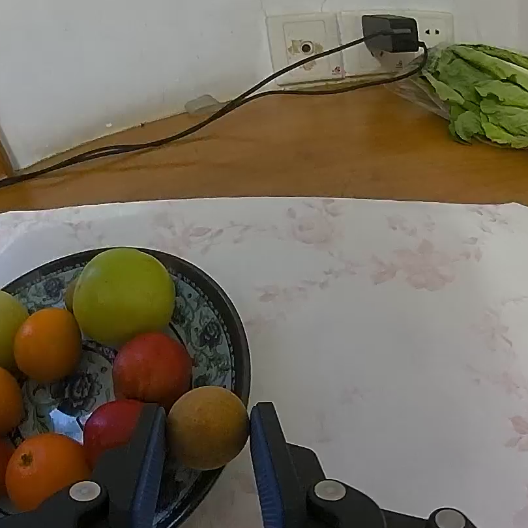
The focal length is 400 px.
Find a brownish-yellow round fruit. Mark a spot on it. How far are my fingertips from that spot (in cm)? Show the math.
Where the fingertips would meet: pixel (216, 421), depth ≈ 12.9 cm
Brownish-yellow round fruit: pixel (207, 425), depth ≈ 11.2 cm
Ahead = object depth − fingertip depth = 11.2 − 12.9 = -1.7 cm
Right of the fingertips ≈ -0.3 cm
Down from the fingertips ≈ -0.3 cm
Straight-line distance = √(ahead² + right² + down²) = √((-1.7)² + (-0.3)² + (-0.3)²) = 1.8 cm
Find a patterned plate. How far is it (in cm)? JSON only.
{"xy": [207, 322], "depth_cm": 17.8}
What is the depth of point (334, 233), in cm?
22.1
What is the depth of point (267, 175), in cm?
29.2
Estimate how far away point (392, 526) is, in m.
0.068
